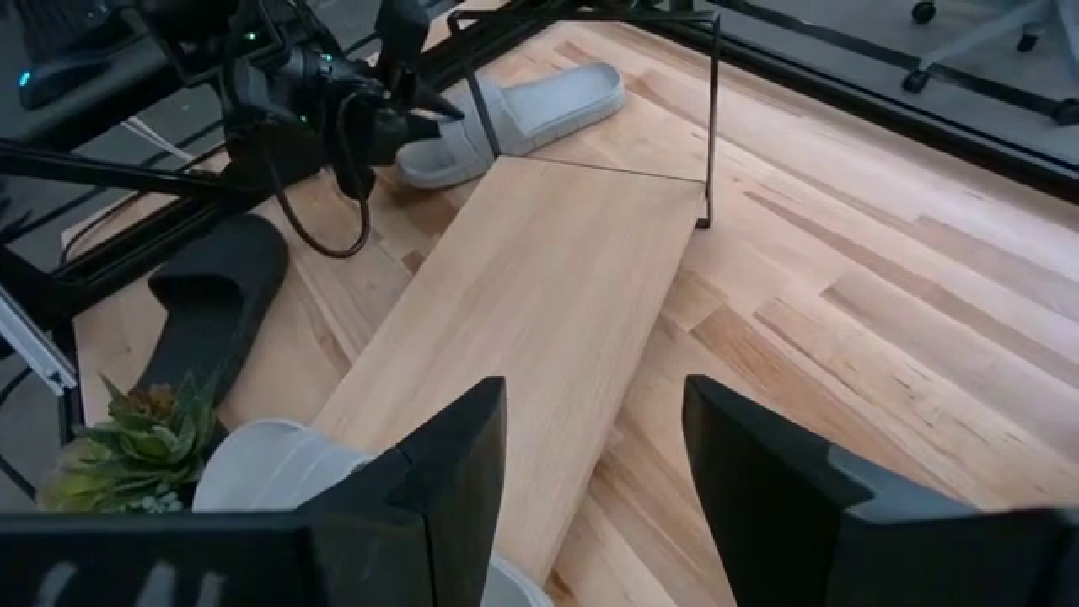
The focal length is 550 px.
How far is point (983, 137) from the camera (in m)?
0.450
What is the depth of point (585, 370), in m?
0.360
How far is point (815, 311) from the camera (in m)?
0.401
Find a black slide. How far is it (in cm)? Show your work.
Location: (214, 285)
Opposite edges: (149, 279), (257, 329)
Apparent span = √((257 − 149)² + (329 − 279)²) = 119 px
True span ≈ 10.7 cm
Distance from the camera = focal length × true span ÷ apparent span = 550 × 10.7 ÷ 119 = 49.5 cm
